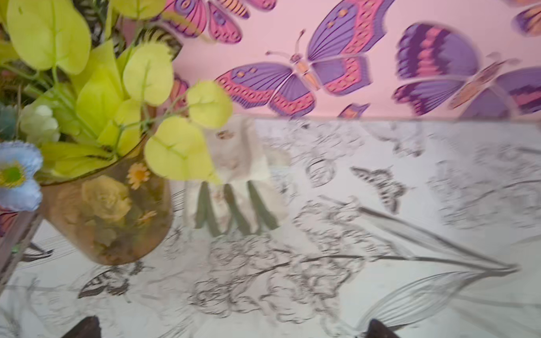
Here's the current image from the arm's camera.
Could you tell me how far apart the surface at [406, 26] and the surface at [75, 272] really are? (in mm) My estimate is 606 millimeters.
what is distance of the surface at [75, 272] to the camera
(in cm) The surface at [75, 272] sits about 30.2 centimeters away.
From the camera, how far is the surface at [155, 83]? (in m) Looks like 0.236 meters.
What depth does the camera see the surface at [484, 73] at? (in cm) 55.2 centimeters or so.
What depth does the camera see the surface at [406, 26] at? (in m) I'd estimate 0.486 meters.
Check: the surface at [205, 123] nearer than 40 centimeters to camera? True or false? true
